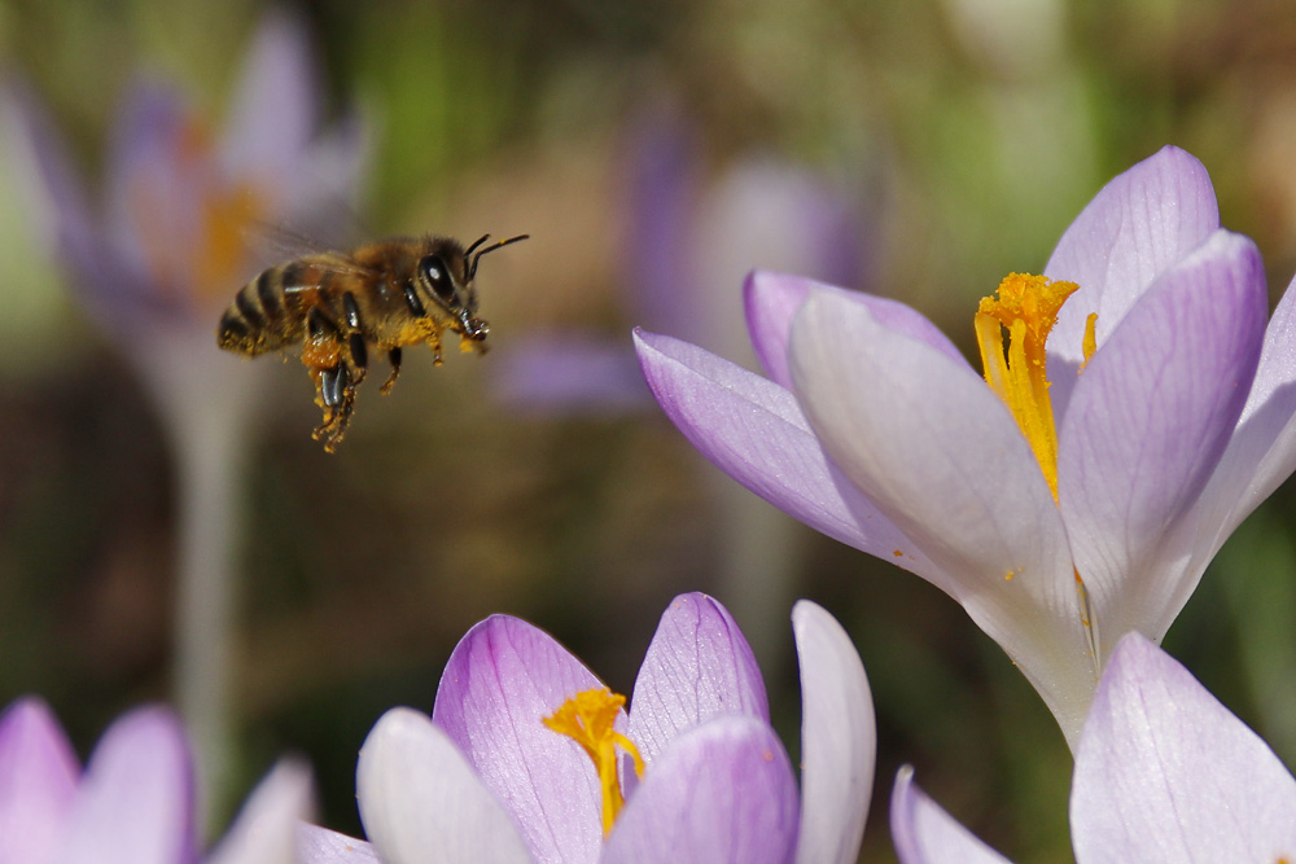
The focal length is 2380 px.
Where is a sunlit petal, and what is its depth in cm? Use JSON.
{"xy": [694, 675], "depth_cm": 12.6}
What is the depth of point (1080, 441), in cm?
12.5
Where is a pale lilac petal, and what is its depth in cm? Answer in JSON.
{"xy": [950, 486], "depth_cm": 12.4}
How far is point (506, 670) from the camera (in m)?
0.128
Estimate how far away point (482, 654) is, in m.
0.128
